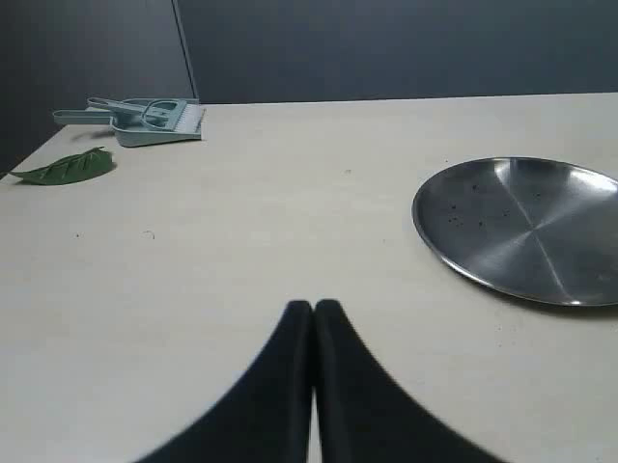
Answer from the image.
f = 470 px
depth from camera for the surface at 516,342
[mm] Measured from the camera, the surface at 516,342 is 317 millimeters away.
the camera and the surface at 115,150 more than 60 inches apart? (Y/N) N.
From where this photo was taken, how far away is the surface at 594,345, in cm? The surface at 594,345 sits 31.1 centimeters from the camera.
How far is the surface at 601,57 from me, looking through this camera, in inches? The depth of the surface at 601,57 is 35.1 inches.
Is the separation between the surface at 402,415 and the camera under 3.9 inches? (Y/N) Y.
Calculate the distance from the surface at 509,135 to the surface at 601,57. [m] The distance of the surface at 509,135 from the surface at 601,57 is about 0.504 meters.
